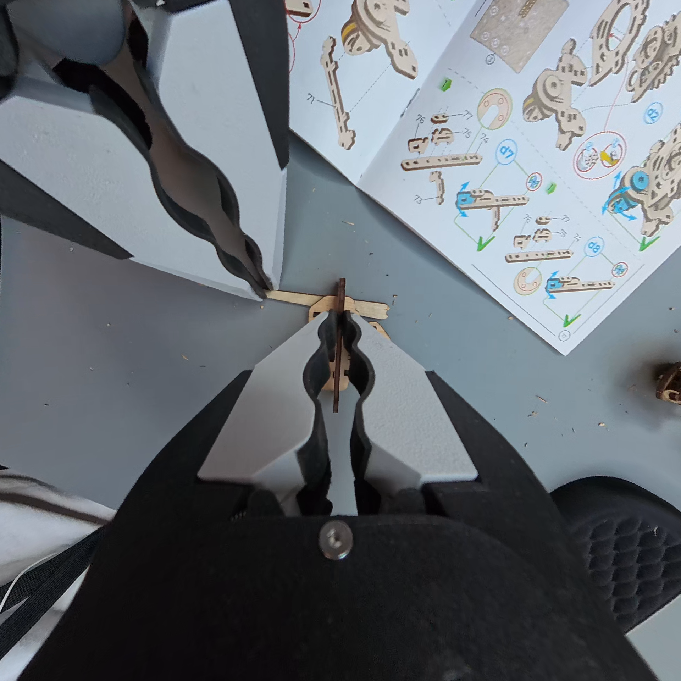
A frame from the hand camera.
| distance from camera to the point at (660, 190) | 140mm |
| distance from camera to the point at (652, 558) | 192mm |
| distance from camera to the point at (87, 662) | 38mm |
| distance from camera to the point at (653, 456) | 189mm |
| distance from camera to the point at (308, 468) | 73mm |
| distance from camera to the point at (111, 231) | 85mm |
